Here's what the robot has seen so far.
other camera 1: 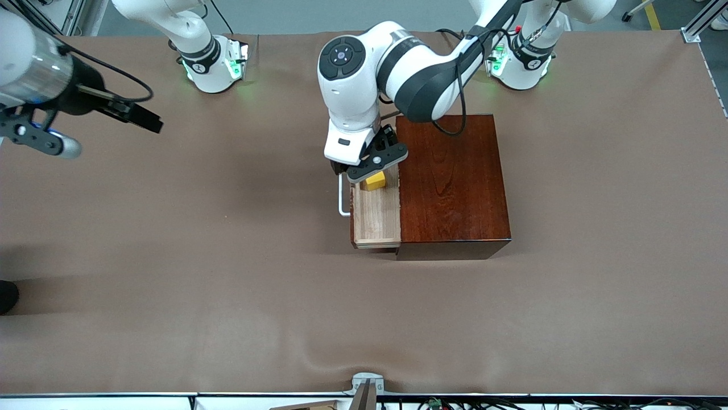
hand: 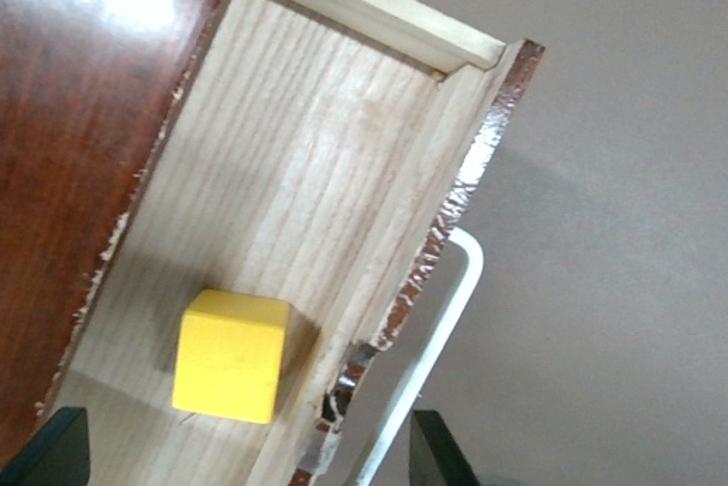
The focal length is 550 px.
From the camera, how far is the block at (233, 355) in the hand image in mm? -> 257
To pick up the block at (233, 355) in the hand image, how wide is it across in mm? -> 50
